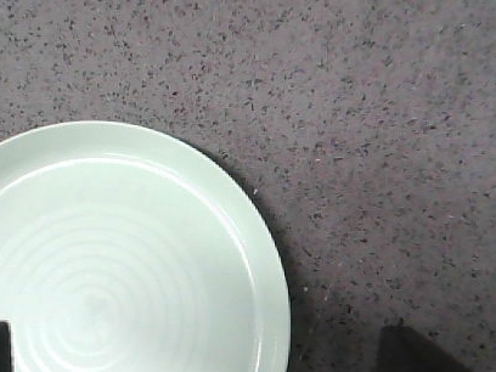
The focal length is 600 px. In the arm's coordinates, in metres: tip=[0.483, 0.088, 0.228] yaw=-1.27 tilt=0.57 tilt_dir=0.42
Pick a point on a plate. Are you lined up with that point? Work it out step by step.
Plate: pixel (102, 274)
Where the gripper would land: (216, 344)
Gap right in the image ~ -0.055 m
Gap up in the image ~ 0.033 m
Image right, in the arm's axes = (cos(yaw), sin(yaw)) = (cos(-1.27), sin(-1.27)) = (0.296, -0.955)
Image up, in the arm's axes = (-sin(yaw), cos(yaw)) = (0.955, 0.296)
Move = gap right * image right + gap up * image up = -0.055 * (0.296, -0.955) + 0.033 * (0.955, 0.296) = (0.015, 0.062) m
Target = tip + move = (0.483, 0.088) + (0.015, 0.062) = (0.498, 0.150) m
Distance to move = sqrt(0.015**2 + 0.062**2) = 0.064 m
Lined up (within 0.02 m)? 0.064 >= 0.02, so no
